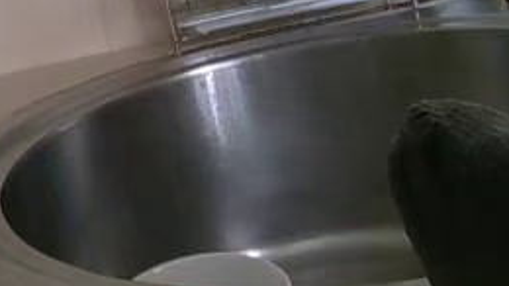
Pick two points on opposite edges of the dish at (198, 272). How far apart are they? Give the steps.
Real size ~ 9.7 cm
Edge pixels: (141, 272), (286, 272)
Size in the image = 286 - 141 = 145 px
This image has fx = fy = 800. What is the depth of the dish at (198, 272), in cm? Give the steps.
Distance = focal length * real size / size in the image = 800 * 9.7 / 145 = 53.5 cm
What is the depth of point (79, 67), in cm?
66.5
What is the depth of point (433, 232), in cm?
9.4
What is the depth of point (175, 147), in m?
0.58
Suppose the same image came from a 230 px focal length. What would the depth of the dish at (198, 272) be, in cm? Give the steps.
Distance = focal length * real size / size in the image = 230 * 9.7 / 145 = 15.4 cm
